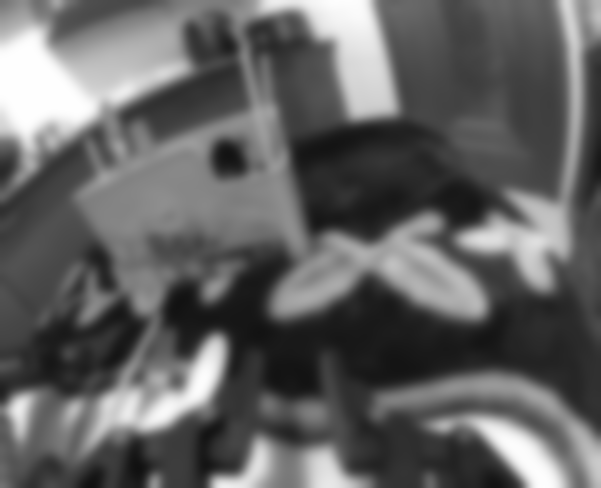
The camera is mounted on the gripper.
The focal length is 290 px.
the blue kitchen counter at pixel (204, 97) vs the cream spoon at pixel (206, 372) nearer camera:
The cream spoon.
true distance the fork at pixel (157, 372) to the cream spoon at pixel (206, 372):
0.048m.
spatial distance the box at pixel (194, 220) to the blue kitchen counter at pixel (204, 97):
0.793m.
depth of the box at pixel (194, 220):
0.205m.
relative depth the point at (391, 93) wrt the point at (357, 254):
1.082m.
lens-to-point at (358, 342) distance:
0.149m.
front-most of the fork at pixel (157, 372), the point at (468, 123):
The fork at pixel (157, 372).
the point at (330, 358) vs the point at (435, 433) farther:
The point at (330, 358).
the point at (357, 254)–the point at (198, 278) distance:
0.135m.
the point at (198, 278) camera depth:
0.239m.
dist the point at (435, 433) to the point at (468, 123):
1.445m.
